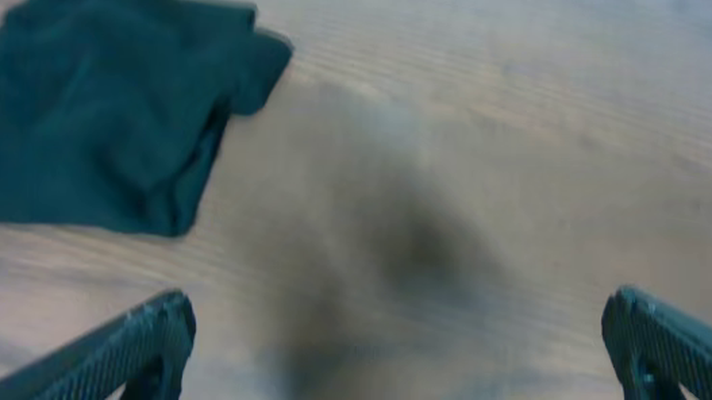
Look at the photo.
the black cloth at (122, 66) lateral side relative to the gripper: left
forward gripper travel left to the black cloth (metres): 0.210
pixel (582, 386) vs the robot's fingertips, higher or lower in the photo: lower
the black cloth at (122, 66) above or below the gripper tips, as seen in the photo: above
